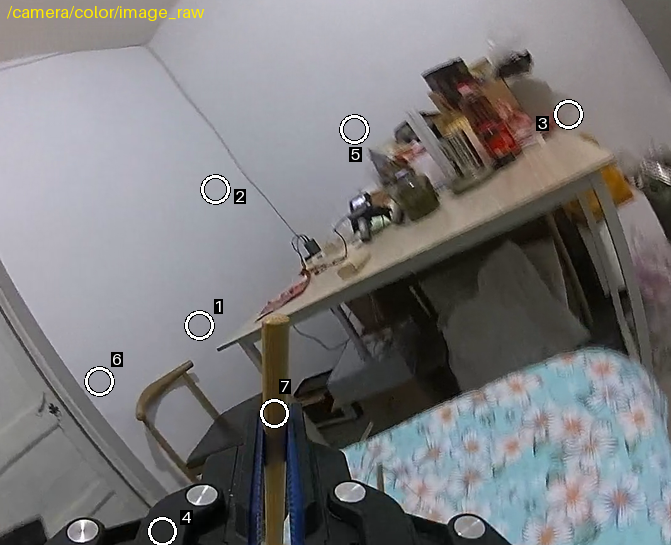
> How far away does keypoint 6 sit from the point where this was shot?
4.2 ft.
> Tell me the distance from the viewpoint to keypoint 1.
5.8 ft.
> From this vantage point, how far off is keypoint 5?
6.9 ft.
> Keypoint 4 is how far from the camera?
0.2 ft.
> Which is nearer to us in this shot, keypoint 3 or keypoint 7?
Keypoint 7.
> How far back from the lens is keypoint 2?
7.4 ft.
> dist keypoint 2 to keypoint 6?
4.5 ft.
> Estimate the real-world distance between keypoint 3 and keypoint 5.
3.9 ft.
